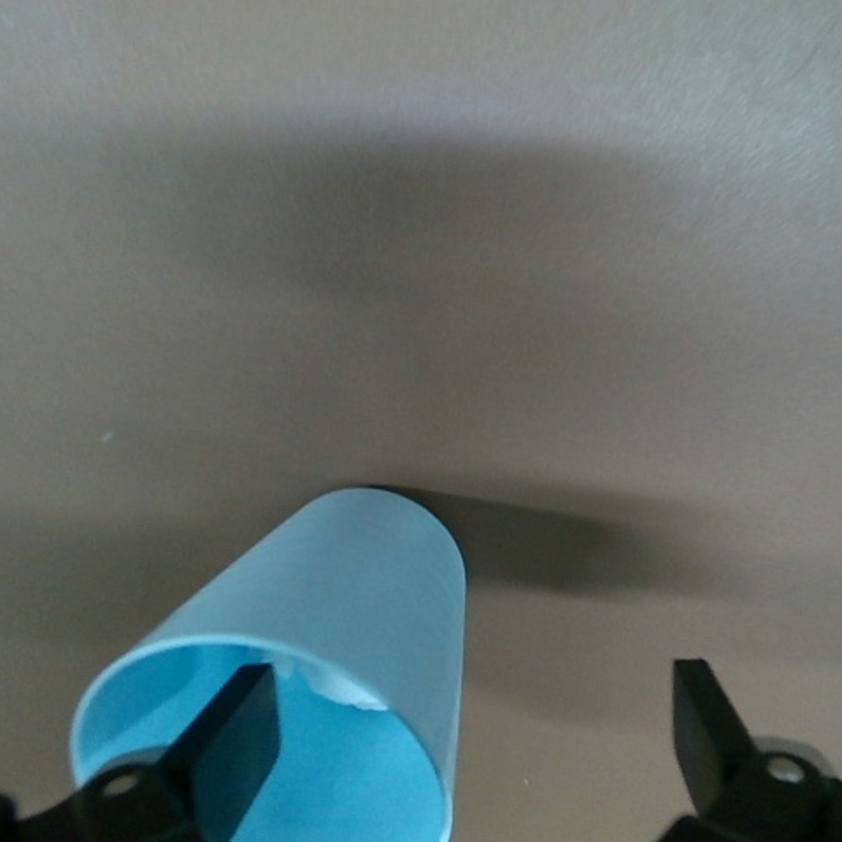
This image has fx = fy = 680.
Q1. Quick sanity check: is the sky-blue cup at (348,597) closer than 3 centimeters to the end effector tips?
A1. No

